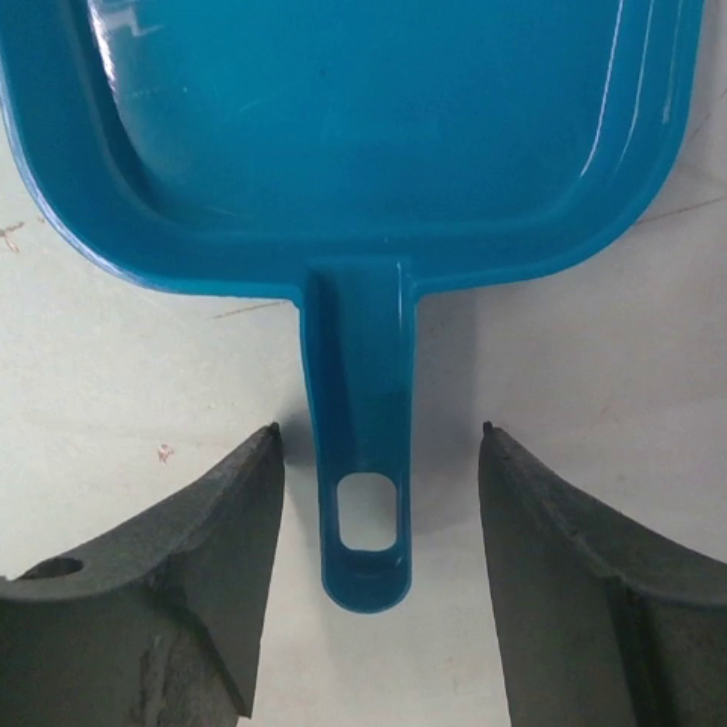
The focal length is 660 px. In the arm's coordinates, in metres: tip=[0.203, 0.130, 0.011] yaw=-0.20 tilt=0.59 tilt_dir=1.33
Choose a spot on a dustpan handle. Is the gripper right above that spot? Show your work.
Dustpan handle: at (356, 306)
Where the gripper would land: (380, 437)
Error right in the picture ≈ -0.005 m
Error up in the picture ≈ 0.034 m
Picture right, in the arm's axes = (cos(yaw), sin(yaw)) = (cos(-0.20), sin(-0.20)) = (0.980, -0.199)
Picture up, in the arm's axes = (-sin(yaw), cos(yaw)) = (0.199, 0.980)
Move = error right * picture right + error up * picture up = -0.005 * (0.980, -0.199) + 0.034 * (0.199, 0.980) = (0.002, 0.034) m
Goal = tip + move = (0.203, 0.130) + (0.002, 0.034) = (0.205, 0.164) m
Length of the move = sqrt(0.002^2 + 0.034^2) = 0.034 m
Lined up (within 0.02 m)? 0.034 >= 0.02, so no
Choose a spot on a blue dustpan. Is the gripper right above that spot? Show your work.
Blue dustpan: at (340, 155)
Where the gripper would land: (380, 437)
Error right in the picture ≈ -0.007 m
Error up in the picture ≈ 0.062 m
Picture right, in the arm's axes = (cos(yaw), sin(yaw)) = (cos(-0.20), sin(-0.20)) = (0.980, -0.199)
Picture up, in the arm's axes = (-sin(yaw), cos(yaw)) = (0.199, 0.980)
Move = error right * picture right + error up * picture up = -0.007 * (0.980, -0.199) + 0.062 * (0.199, 0.980) = (0.005, 0.062) m
Goal = tip + move = (0.203, 0.130) + (0.005, 0.062) = (0.208, 0.192) m
Length of the move = sqrt(0.005^2 + 0.062^2) = 0.062 m
Lined up (within 0.02 m)? 0.062 >= 0.02, so no
